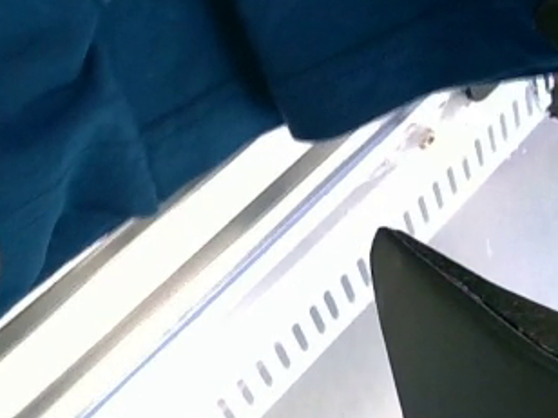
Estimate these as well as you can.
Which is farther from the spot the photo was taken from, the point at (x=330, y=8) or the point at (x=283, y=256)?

The point at (x=283, y=256).

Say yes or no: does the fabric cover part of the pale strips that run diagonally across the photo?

Yes, the fabric covers part of the pale diagonal strips.

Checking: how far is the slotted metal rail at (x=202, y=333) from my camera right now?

27 centimetres.

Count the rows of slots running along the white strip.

One row

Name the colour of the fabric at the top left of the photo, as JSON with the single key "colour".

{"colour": "blue"}

